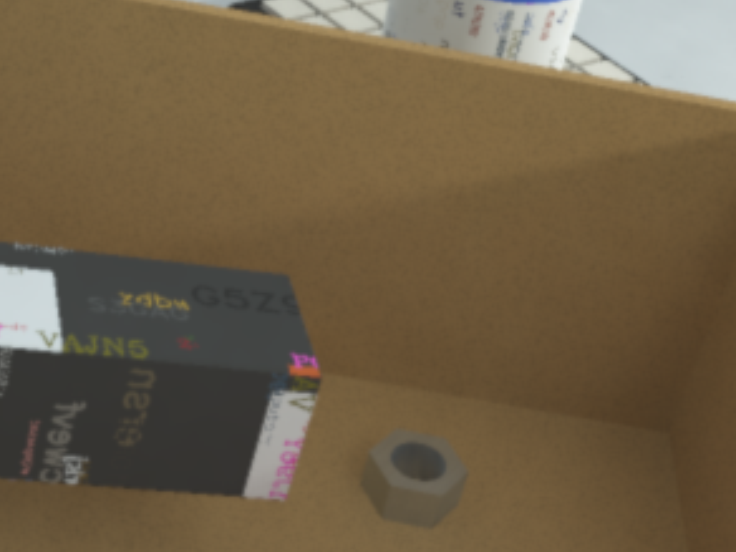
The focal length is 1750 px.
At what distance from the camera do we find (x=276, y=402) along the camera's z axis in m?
0.41

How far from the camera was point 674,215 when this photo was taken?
1.696 feet

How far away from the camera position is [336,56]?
0.49m

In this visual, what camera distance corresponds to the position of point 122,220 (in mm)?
524

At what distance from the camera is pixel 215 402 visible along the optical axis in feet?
1.34

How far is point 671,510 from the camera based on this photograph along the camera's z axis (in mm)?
533

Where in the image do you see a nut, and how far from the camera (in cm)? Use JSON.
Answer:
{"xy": [407, 492], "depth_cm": 49.8}

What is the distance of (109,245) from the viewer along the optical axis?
530 mm

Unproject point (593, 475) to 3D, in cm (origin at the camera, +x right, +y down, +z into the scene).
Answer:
(6.9, 6.1, 54.0)

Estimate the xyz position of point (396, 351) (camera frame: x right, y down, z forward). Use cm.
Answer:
(0.9, 2.4, 54.9)

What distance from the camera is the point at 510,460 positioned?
53.8 cm
